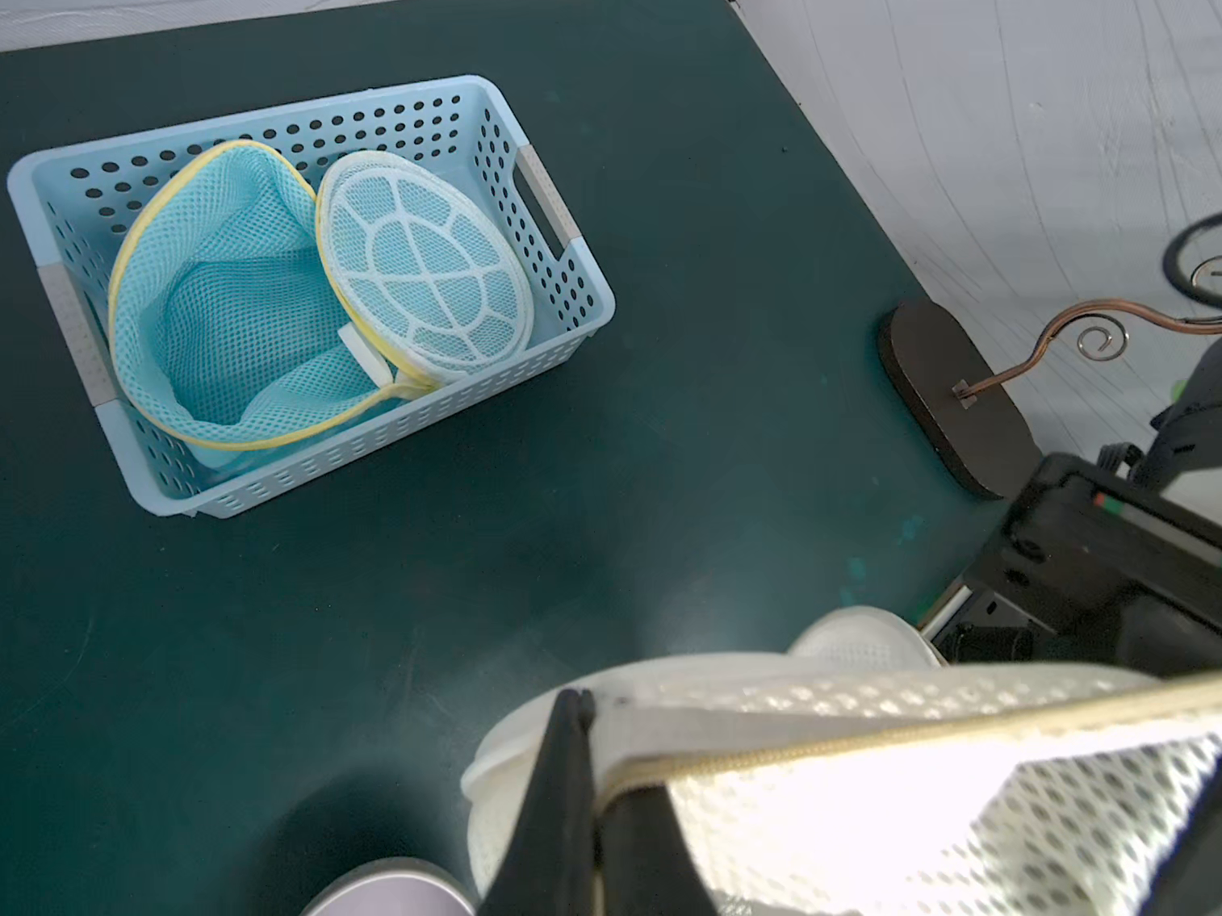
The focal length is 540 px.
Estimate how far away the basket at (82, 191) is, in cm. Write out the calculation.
Real size: about 29.9 cm
Edge pixels: (74, 360), (538, 158)
Size in the image = sqrt((538 - 74)^2 + (360 - 158)^2) = 506 px
Distance = focal length * real size / size in the image = 540 * 29.9 / 506 = 31.9 cm
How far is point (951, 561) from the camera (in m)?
0.523
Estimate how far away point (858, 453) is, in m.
0.527
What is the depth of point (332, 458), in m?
0.345
